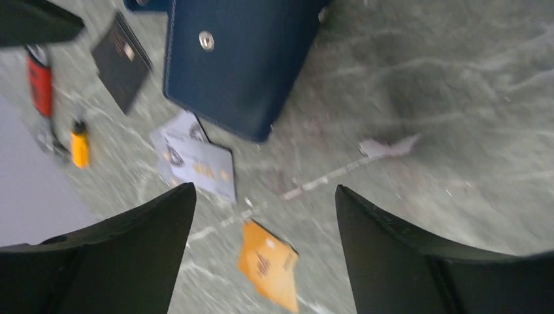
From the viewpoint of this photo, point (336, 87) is 6.3 inches away.
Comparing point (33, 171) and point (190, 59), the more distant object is point (33, 171).
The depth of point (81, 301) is 2.5 inches.
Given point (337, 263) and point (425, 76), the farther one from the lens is point (337, 263).
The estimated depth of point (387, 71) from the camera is 5.5 inches.
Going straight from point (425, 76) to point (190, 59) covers 5.0 inches.
